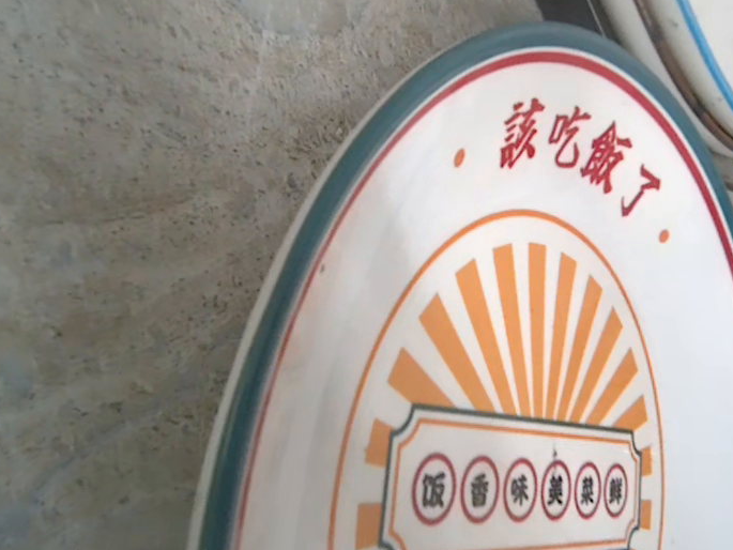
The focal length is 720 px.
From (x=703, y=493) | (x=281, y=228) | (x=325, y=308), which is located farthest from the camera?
(x=703, y=493)

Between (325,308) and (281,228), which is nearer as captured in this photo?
(325,308)

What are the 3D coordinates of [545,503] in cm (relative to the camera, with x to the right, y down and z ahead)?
(4.4, 5.1, 17.6)

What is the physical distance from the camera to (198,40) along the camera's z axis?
0.471 ft

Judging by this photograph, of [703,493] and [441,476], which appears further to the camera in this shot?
[703,493]

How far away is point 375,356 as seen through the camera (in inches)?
5.49

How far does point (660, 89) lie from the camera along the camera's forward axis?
0.178 m

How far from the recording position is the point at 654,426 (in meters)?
0.205

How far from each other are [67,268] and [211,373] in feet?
0.107

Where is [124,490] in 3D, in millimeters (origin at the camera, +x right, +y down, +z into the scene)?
(-42, 34, 132)

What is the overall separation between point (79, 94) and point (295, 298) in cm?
5.8

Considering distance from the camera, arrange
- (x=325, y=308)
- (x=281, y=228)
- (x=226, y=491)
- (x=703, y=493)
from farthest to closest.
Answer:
(x=703, y=493)
(x=281, y=228)
(x=325, y=308)
(x=226, y=491)

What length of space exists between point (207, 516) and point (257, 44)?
0.307 feet

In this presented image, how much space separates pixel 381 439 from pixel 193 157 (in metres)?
0.063

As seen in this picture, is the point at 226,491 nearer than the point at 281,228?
Yes

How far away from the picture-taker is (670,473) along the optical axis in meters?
0.209

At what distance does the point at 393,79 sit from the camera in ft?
0.575

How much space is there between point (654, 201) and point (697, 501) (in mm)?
86

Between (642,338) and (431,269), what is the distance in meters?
0.084

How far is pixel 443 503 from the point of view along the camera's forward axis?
0.506 feet

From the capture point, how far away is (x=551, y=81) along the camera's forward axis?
15.4 centimetres

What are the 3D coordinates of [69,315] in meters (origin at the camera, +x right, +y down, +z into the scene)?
(-0.050, 0.006, 0.127)

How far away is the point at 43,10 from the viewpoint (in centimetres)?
12.6
